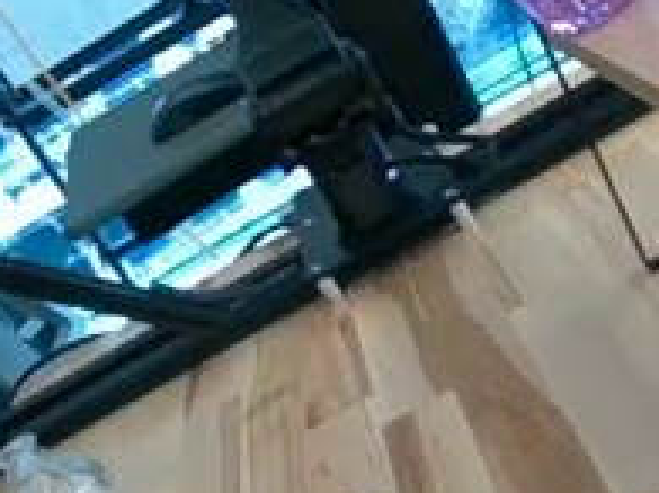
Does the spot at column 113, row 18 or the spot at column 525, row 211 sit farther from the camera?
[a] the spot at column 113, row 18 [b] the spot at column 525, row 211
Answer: a
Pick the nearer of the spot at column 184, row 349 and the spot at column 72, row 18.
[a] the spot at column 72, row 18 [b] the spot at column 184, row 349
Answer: b
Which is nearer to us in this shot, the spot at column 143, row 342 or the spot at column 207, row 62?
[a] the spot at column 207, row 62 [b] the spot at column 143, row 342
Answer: b
